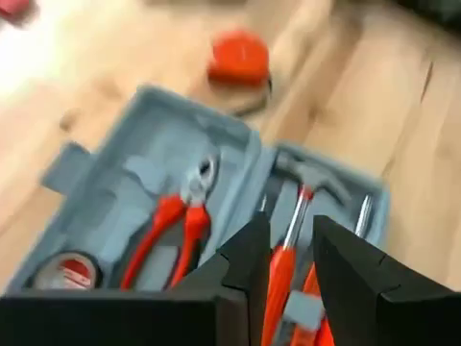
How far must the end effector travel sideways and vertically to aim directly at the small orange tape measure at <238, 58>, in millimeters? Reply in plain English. The in-plane displacement between the gripper axis and the small orange tape measure at <238, 58> amounts to 35 mm left and 60 mm up.
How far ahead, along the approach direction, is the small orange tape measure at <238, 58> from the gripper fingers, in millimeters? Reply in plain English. The forward offset of the small orange tape measure at <238, 58> from the gripper's fingertips along the approach axis is 247 mm.
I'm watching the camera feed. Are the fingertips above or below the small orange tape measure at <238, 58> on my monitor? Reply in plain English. The fingertips appear below the small orange tape measure at <238, 58> in the image.
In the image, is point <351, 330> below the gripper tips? Yes.
